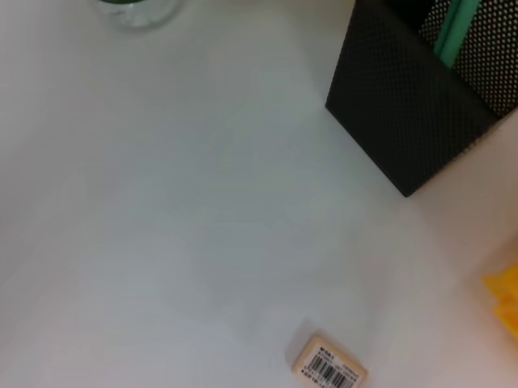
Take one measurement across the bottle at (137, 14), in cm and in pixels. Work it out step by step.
Physical size ≈ 4.0 cm
Opposite edges: (103, 14), (171, 14)
Apparent size = 171 − 103 = 68 px
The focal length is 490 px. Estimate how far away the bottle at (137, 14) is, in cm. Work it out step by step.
Distance from the camera = focal length × physical size / apparent size = 490 × 4.0 / 68 = 28.8 cm
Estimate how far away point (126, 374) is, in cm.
24.9
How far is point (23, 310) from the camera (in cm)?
25.7
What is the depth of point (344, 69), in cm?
23.5
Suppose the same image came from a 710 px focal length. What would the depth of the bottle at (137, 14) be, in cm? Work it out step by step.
Distance from the camera = focal length × physical size / apparent size = 710 × 4.0 / 68 = 41.8 cm
